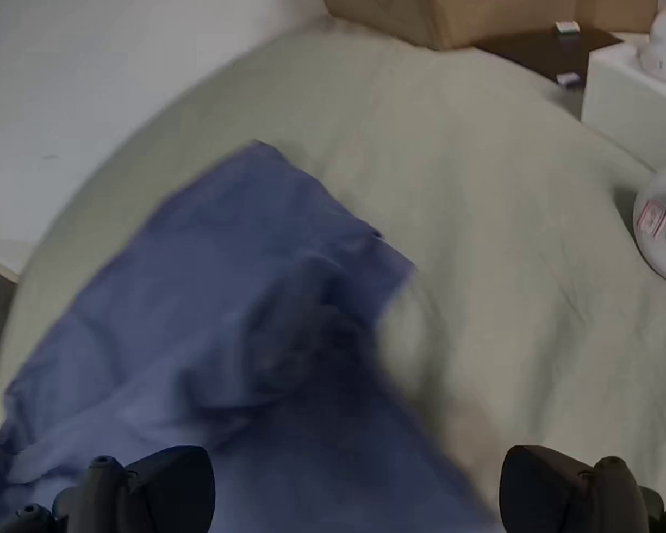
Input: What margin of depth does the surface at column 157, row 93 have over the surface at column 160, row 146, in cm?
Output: ~18.5 centimetres
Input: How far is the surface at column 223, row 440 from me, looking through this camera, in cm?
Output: ~17.3 centimetres
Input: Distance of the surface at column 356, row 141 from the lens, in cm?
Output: ~26.6 centimetres
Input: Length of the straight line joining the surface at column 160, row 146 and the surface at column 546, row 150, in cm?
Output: ~64.4 centimetres
